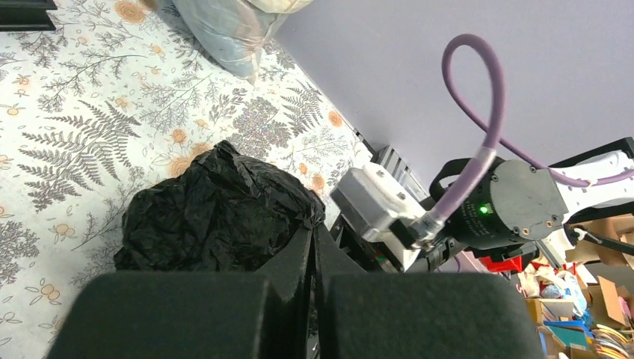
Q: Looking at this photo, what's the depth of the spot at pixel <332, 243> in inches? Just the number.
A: 4.4
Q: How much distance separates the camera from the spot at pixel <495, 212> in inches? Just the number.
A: 8.1
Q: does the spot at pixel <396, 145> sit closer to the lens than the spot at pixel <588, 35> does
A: nope
